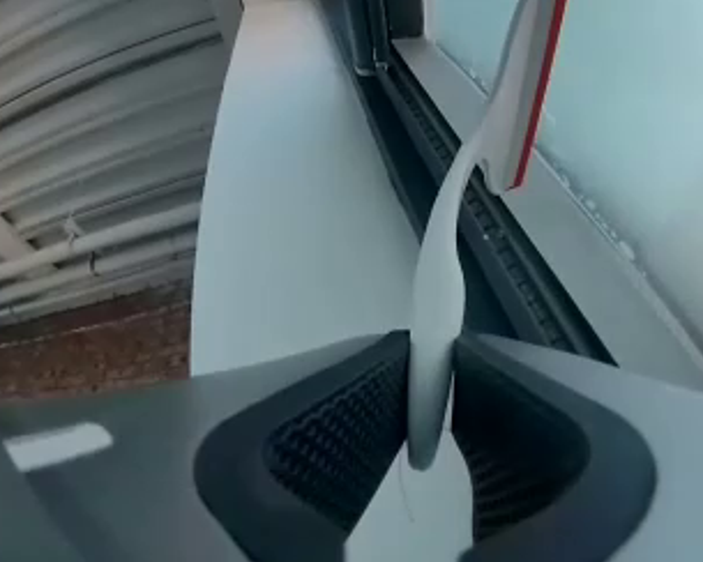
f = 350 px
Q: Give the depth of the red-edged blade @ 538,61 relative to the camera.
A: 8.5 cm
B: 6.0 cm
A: A
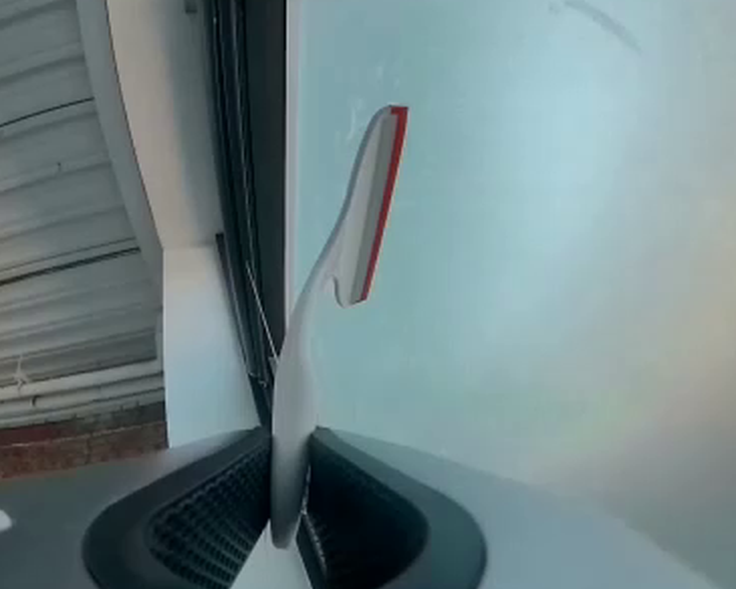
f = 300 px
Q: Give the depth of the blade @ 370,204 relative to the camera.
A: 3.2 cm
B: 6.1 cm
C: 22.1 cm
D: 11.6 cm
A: D
